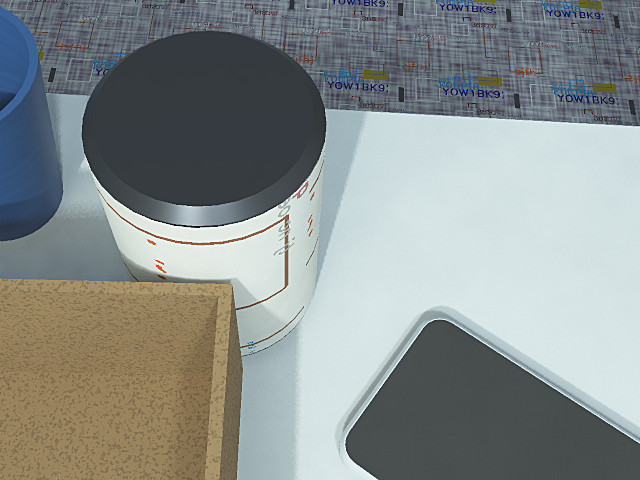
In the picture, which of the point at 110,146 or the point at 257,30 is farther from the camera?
the point at 257,30

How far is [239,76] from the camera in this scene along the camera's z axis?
10.14 inches

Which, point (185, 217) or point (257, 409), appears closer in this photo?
point (185, 217)

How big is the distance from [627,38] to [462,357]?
1114 mm

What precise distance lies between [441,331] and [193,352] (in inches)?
3.85

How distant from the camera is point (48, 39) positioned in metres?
1.25

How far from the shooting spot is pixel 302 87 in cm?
25.6

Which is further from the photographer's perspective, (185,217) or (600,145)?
(600,145)

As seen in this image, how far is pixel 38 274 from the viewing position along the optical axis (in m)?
0.34

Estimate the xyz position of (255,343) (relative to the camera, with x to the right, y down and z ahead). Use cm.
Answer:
(-2.5, 3.9, 31.7)

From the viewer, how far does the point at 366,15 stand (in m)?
1.29

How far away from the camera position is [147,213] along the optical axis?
0.24 metres

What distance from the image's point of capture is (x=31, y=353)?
0.993 ft

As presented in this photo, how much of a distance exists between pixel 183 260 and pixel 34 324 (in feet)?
0.21

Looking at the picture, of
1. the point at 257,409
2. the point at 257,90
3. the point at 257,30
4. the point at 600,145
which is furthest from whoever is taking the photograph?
the point at 257,30

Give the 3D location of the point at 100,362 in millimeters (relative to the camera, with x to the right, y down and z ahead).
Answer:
(-82, 46, 310)

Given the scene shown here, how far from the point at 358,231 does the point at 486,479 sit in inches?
4.57

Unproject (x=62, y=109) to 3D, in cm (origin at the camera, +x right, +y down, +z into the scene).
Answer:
(-11.9, -6.0, 38.6)

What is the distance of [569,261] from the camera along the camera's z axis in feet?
1.17

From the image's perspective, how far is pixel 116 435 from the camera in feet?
1.01

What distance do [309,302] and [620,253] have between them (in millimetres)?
137

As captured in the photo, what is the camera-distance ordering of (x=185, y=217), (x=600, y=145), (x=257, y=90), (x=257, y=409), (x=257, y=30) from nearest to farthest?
(x=185, y=217), (x=257, y=90), (x=257, y=409), (x=600, y=145), (x=257, y=30)

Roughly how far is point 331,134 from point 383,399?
0.13m
